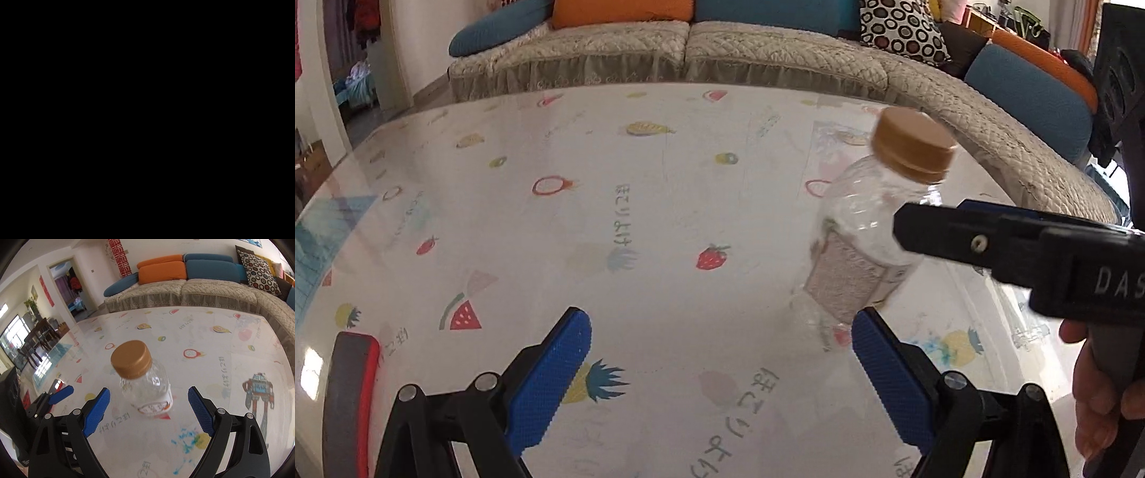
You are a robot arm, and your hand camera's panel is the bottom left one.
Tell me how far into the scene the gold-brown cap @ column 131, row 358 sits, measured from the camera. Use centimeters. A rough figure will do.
About 10 cm
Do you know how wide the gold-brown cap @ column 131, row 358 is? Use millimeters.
About 37 mm
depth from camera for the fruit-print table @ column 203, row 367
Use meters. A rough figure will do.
About 0.24 m
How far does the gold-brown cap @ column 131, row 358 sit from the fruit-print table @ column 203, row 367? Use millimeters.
About 197 mm
